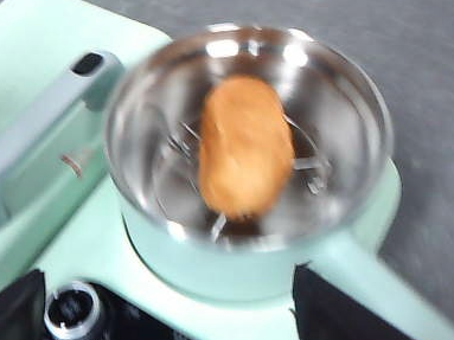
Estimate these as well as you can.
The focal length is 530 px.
<question>If the robot finishes with the pot handle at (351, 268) and moves on to the orange-brown potato, is its sideways motion in the image to the right or left?
A) left B) right</question>
<answer>A</answer>
<question>If the image is turned a quarter turn clockwise, does the orange-brown potato end up higher or lower than the pot handle?
A) lower B) higher</question>
<answer>B</answer>
<question>Viewed upside down, would the orange-brown potato look lower in the photo than the pot handle?
A) yes B) no</question>
<answer>A</answer>
